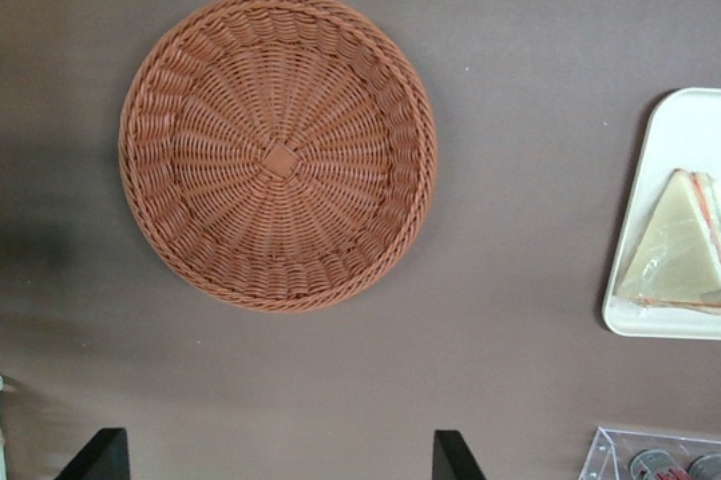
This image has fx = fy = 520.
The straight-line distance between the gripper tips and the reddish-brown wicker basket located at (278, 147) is 39.4 cm.
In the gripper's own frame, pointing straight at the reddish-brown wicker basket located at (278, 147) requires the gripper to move up.
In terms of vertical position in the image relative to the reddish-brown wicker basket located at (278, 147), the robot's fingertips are further down.
